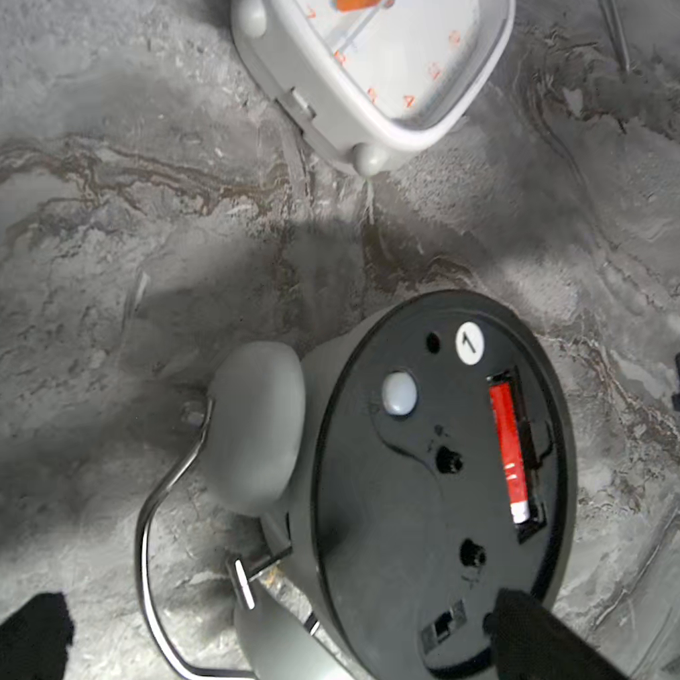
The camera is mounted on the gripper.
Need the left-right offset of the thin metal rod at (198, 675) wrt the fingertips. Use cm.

2.8 cm to the left to line up with the thin metal rod at (198, 675).

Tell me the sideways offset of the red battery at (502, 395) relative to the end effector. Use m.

Something like 0.074 m to the right.

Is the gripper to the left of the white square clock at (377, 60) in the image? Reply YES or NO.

YES

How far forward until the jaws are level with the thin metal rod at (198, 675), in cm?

Still 2.5 cm.

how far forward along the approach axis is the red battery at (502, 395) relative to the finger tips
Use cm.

About 7.0 cm.

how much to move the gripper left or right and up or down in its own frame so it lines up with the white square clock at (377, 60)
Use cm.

The in-plane displacement from the gripper axis to the white square clock at (377, 60) amounts to 3.2 cm to the right and 10.7 cm up.

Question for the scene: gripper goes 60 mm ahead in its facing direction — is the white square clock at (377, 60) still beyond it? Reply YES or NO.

YES

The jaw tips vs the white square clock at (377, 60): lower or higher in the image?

The jaw tips are lower in the image.

